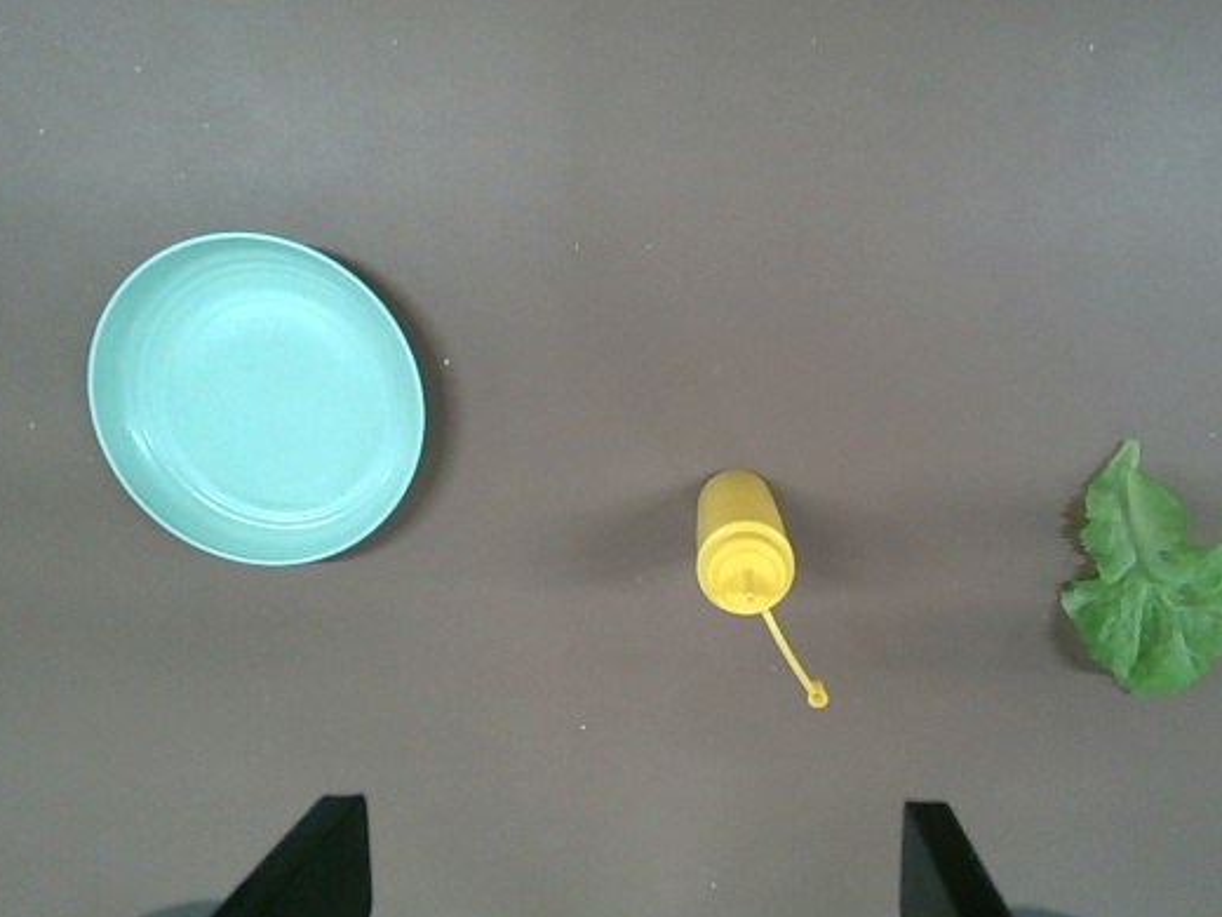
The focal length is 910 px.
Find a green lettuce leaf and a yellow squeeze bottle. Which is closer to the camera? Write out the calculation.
Green lettuce leaf: at (1155, 584), depth ≈ 57.5 cm
Yellow squeeze bottle: at (743, 541), depth ≈ 43.4 cm
Compare the depths: 43.4 < 57.5
Answer: yellow squeeze bottle
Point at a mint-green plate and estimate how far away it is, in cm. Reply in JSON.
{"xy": [257, 400], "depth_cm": 55.5}
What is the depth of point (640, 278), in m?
0.545
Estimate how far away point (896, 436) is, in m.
0.568
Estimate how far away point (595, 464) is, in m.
0.571
